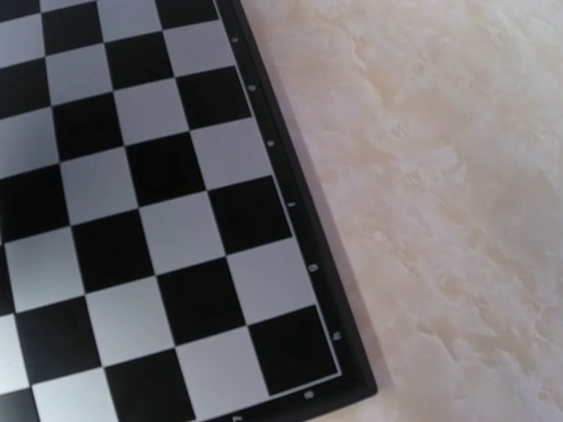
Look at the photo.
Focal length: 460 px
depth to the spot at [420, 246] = 23.6 cm
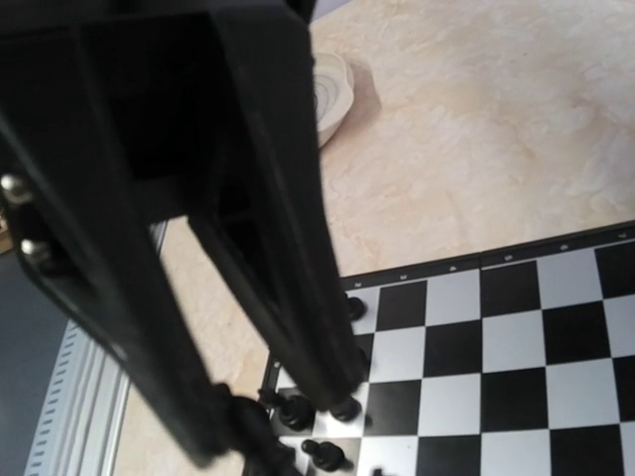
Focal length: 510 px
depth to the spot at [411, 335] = 28.0 cm
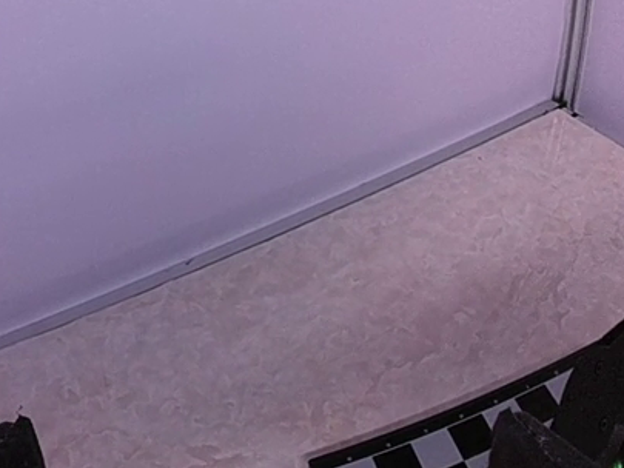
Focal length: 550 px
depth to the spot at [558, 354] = 46.2 cm
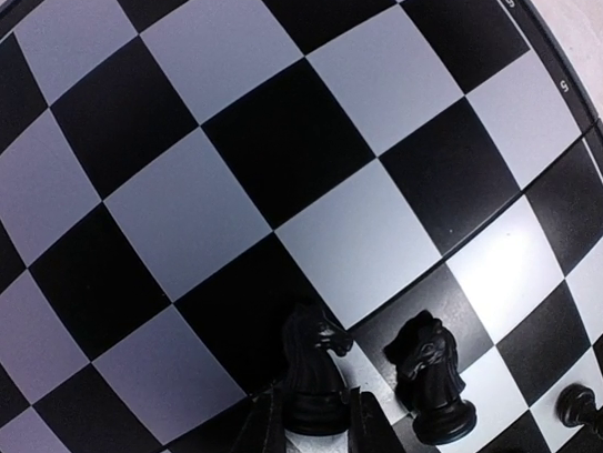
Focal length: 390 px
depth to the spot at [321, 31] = 9.3 cm
